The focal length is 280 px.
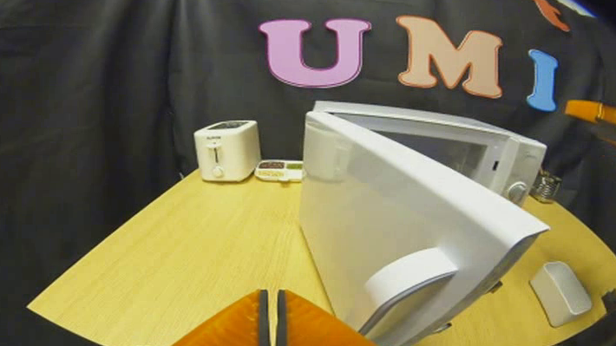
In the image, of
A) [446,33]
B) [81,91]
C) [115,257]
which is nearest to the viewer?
[115,257]

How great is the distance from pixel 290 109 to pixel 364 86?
232 millimetres

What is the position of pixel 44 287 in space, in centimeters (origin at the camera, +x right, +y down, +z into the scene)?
(-61.1, 29.5, 37.2)

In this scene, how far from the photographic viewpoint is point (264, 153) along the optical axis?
2.810ft

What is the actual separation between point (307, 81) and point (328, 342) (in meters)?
0.768

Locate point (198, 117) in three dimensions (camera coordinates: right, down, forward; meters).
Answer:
(-0.335, -0.202, 0.799)

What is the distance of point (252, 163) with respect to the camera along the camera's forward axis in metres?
0.702

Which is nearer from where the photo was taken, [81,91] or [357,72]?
[81,91]

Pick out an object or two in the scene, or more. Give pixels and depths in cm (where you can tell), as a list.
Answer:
- white box (560, 292)
- wooden table (185, 259): 36.3 cm
- white toaster (227, 149): 61.1 cm
- small flat tray (279, 170): 70.1 cm
- white microwave (484, 147): 40.1 cm

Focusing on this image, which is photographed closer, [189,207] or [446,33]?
[189,207]

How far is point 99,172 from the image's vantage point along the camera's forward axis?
21.99 inches

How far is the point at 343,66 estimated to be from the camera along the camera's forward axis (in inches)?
28.69

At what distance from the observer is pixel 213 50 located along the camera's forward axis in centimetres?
73.2

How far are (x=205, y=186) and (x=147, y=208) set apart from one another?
0.163 m

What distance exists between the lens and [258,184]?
0.658 metres

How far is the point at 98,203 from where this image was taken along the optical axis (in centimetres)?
56.3

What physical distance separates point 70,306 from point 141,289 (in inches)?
4.51

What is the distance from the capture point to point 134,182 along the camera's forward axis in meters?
0.687
